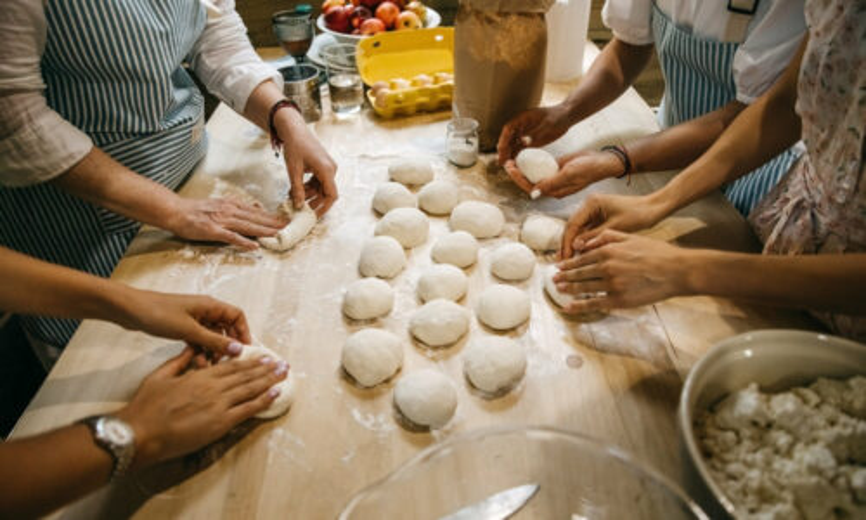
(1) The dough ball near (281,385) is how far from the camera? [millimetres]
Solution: 725
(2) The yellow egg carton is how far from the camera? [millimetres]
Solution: 1443
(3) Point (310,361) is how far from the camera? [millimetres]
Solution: 799
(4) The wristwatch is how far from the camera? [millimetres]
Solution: 586
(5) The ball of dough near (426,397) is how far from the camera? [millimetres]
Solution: 708
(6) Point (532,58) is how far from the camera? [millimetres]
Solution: 1107
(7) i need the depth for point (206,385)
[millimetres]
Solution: 668
